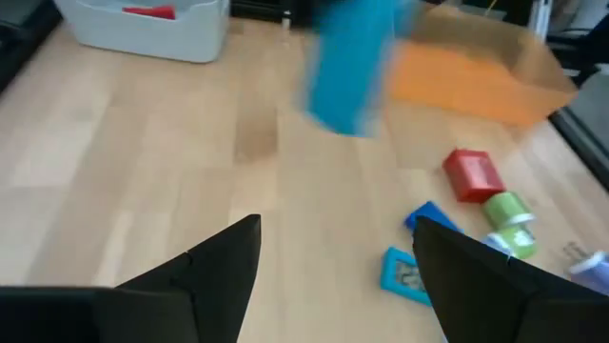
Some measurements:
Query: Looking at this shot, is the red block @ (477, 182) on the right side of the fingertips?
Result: yep
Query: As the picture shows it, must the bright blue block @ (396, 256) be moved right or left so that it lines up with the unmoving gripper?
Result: left
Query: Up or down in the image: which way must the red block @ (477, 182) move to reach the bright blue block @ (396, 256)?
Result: down
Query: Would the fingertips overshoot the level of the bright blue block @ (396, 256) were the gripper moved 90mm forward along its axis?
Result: nope
